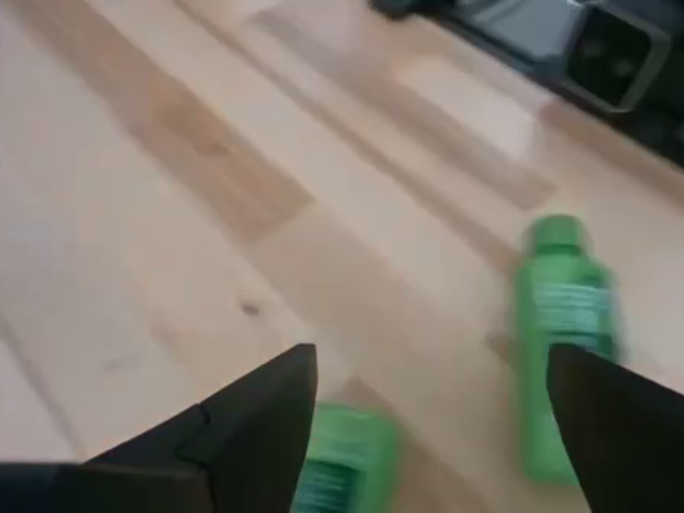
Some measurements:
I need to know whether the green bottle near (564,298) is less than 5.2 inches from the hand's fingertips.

yes

